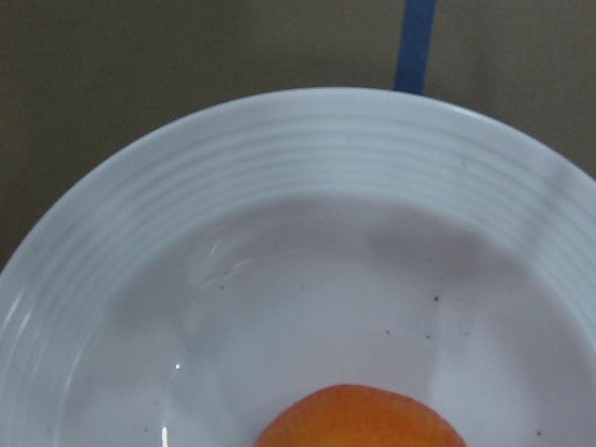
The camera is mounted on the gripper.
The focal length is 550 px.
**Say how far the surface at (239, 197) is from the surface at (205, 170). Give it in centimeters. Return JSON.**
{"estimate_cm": 1.2}

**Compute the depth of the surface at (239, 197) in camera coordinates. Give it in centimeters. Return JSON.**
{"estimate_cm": 15.5}

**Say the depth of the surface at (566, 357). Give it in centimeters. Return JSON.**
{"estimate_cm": 15.5}

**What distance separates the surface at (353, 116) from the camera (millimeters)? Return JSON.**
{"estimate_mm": 145}

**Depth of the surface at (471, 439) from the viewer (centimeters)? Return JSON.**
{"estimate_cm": 17.3}

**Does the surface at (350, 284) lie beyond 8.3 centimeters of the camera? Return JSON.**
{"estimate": true}

